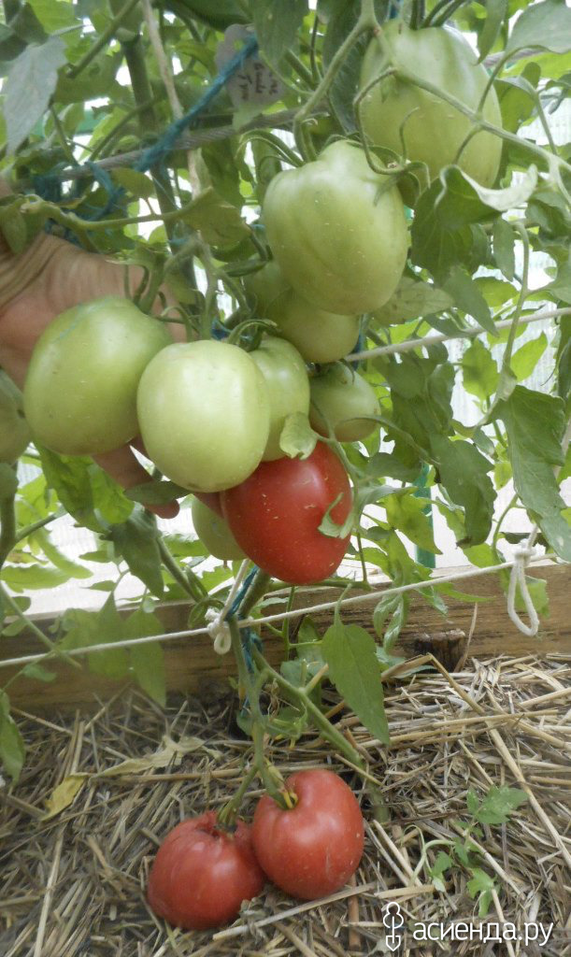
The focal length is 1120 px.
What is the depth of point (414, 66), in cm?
49.0
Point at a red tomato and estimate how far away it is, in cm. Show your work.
Position in the image: (291, 515)
Endpoints: (273, 575), (318, 442)
Size in the image = sqrt((318 - 273)**2 + (575 - 442)**2) = 140 px
Physical size ~ 7.6 cm
Depth = focal length * physical size / size in the image = 1120 * 7.6 / 140 = 60.8 cm
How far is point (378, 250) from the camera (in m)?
0.493
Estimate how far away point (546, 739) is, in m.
0.934
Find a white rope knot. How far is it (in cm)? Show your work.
Position in the image: (523, 592)
Endpoints: (520, 549), (529, 637)
Size in the image = sqrt((529 - 520)**2 + (637 - 549)**2) = 88 px
Physical size ~ 5.9 cm
Depth = focal length * physical size / size in the image = 1120 * 5.9 / 88 = 75.1 cm
